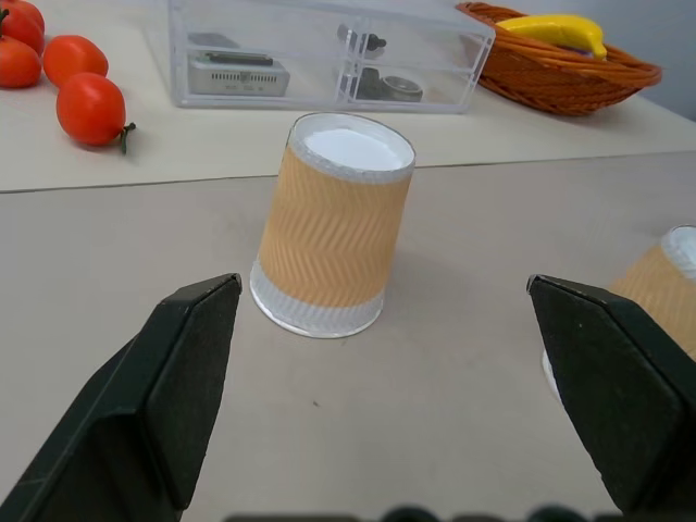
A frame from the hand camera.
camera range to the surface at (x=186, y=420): 6.9 cm.
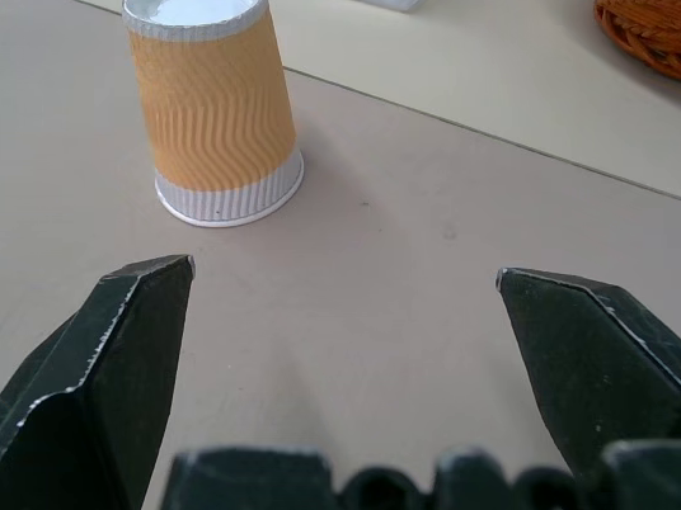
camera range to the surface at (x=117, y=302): 6.8 cm.
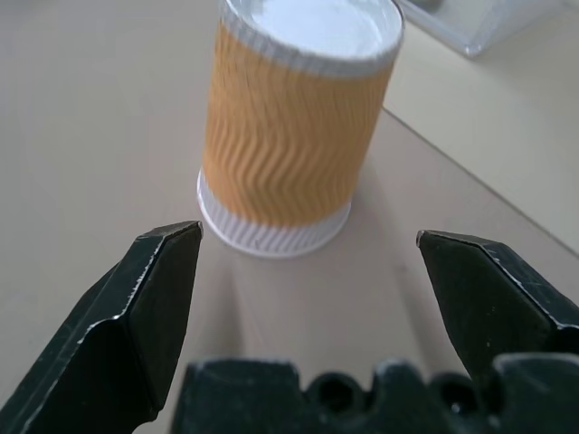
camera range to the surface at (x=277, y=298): 14.2 cm.
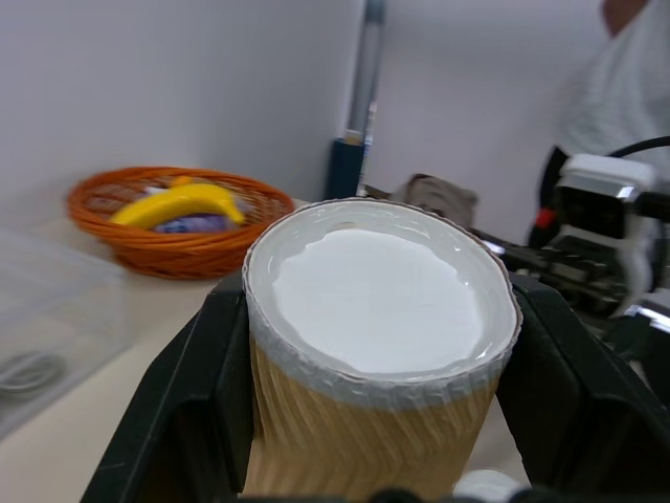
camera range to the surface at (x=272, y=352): 6.7 cm.
